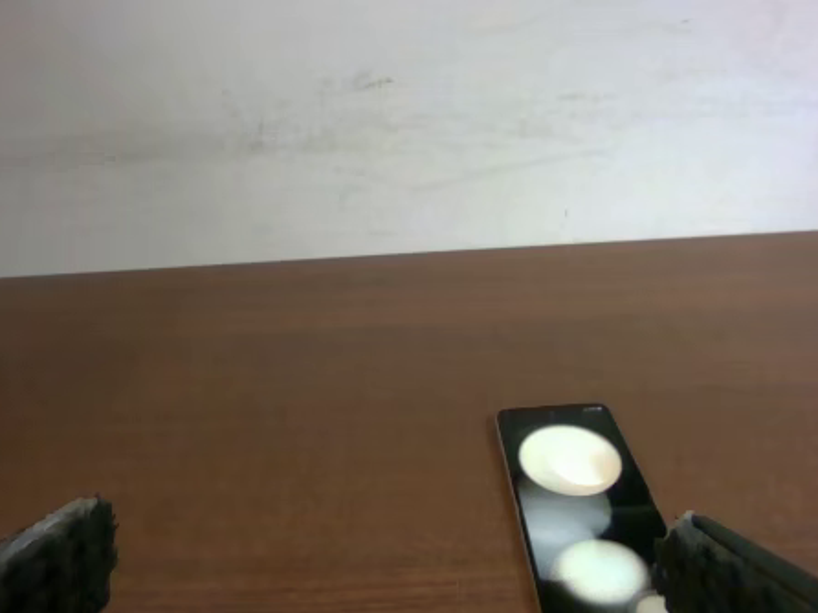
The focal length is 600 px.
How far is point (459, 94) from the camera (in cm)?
54.2
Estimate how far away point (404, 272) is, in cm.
57.9
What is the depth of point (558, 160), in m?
0.569
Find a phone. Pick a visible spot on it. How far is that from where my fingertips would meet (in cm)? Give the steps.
Where the fingertips would meet: at (392, 542), depth ≈ 9.5 cm
Phone: at (591, 522), depth ≈ 29.8 cm
Ahead = object depth − fingertip depth = 29.8 − 9.5 = 20.3 cm
Right of the fingertips ≈ 9.7 cm
Down from the fingertips ≈ 6.2 cm
Distance = √(ahead² + right² + down²) = √(20.3² + 9.7² + 6.2²) = 23.3 cm
